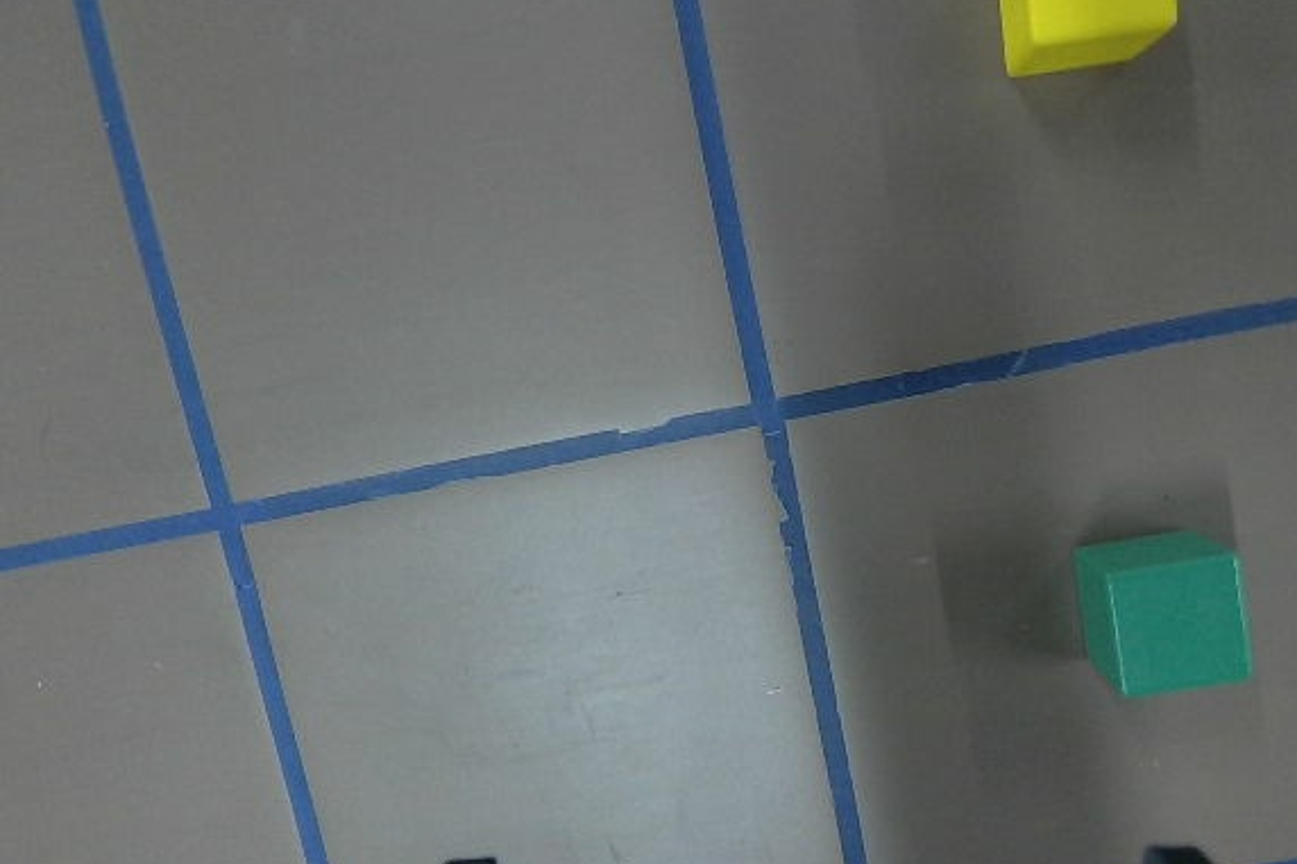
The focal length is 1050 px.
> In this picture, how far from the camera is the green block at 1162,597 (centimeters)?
Roughly 38.9 cm.
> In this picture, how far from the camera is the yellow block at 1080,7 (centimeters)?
Roughly 35.7 cm.
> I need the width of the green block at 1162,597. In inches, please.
Roughly 2.4 in.
